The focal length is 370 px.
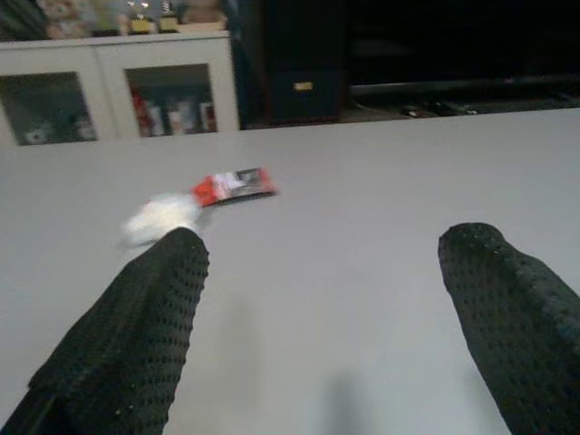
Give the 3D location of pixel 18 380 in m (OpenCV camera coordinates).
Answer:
(-0.167, 0.096, 0.220)

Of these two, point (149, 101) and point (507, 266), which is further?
point (149, 101)

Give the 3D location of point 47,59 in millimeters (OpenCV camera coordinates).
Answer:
(-652, -420, 953)

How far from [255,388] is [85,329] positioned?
16.7 centimetres

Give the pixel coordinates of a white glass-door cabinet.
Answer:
(119, 101)

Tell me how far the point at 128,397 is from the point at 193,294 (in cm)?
3.2

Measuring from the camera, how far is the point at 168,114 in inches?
43.83

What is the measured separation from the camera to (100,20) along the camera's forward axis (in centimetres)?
115.3

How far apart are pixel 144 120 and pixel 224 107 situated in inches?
9.79

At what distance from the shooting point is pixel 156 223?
354mm

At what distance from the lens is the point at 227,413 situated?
0.198 metres

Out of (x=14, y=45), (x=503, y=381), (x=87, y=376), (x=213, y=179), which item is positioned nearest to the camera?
(x=87, y=376)

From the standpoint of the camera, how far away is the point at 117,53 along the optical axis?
3.155ft

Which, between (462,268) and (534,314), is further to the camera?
(462,268)

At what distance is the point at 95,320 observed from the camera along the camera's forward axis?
0.209 feet

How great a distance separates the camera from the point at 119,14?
1.154 metres

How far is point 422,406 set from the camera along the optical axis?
0.644 ft
